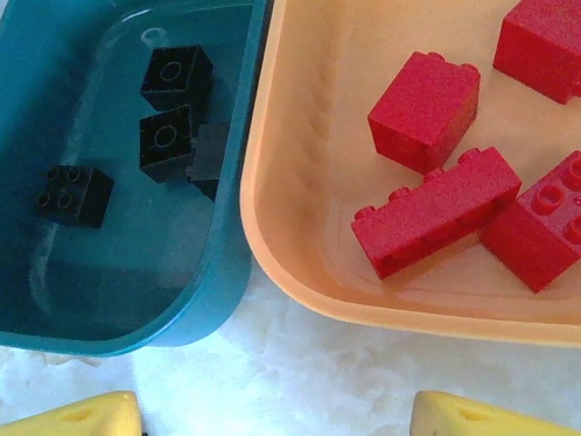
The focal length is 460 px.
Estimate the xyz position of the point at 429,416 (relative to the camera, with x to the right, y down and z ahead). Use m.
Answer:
(0.026, 0.037, 0.083)

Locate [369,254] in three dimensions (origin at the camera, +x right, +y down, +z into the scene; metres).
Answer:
(0.031, 0.015, 0.182)

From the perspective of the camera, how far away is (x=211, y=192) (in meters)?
0.235

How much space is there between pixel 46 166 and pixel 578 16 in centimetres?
28.4

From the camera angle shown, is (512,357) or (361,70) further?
(361,70)

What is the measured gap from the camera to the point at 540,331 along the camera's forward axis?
0.417 feet

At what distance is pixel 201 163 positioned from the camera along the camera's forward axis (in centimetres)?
22.2

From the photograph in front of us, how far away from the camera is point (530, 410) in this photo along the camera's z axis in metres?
0.177

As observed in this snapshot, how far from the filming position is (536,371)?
0.181 meters

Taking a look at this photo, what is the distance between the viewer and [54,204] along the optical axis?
10.11 inches

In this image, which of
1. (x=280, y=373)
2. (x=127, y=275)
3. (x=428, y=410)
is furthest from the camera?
(x=127, y=275)

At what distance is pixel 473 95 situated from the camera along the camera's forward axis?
201 millimetres

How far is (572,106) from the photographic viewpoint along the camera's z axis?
0.212 meters

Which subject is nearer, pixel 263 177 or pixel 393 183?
pixel 263 177

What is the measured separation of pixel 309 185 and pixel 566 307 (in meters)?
0.120

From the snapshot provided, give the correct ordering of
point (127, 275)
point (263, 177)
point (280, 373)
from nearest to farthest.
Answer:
1. point (263, 177)
2. point (280, 373)
3. point (127, 275)

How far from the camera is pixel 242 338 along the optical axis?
22.0cm

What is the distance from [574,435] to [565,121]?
0.585ft

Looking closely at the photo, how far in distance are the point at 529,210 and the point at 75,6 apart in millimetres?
289

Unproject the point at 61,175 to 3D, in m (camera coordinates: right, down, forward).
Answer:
(-0.132, -0.025, 0.260)

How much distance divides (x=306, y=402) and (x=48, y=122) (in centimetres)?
22.6

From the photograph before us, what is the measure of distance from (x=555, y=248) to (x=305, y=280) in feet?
0.314

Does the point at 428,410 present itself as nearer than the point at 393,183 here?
Yes
